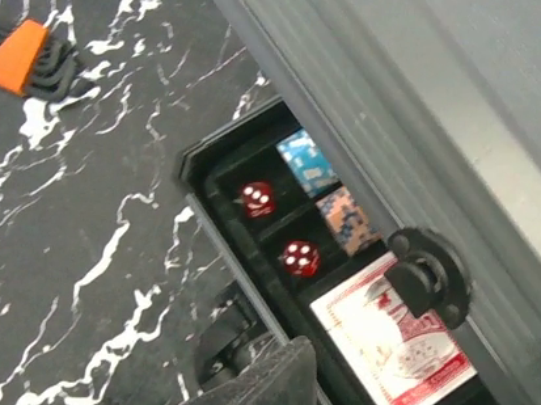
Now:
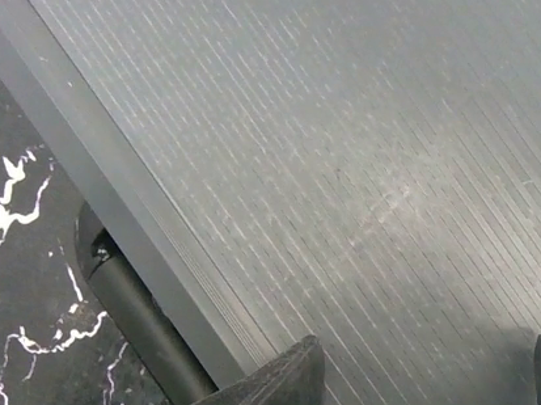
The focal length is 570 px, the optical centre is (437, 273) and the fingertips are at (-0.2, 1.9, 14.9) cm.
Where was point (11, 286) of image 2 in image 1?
[131, 395]
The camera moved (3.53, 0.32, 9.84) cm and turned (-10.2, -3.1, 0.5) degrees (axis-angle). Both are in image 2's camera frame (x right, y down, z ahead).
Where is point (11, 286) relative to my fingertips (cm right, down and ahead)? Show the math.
Match in image 1: (131, 395)
Lens distortion: small
Without the rotation = (131, 395) rotated by (10.2, 3.1, -0.5) degrees = (176, 292)
Shift in x = 176 − 11 = 165 px
Pixels from centre = 176 − 437 = -261 px
Depth = (focal length × move right − pixels from centre × move ahead) / shift = (570 × 3.53 − (-261) × 9.84) / 165 = (2012.1 − (-2568.24)) / 165 = 4580.34 / 165 = 27.8 cm
Right of the camera ≈ -21.1 cm
Down from the camera ≈ 0.6 cm
Offset = (right, down, depth) − fingertips = (-21.1, 0.6, 27.8) − (-0.2, 1.9, 14.9) = (-20.9, -1.3, 12.9) cm
Would closing now pinch that exact spot? no
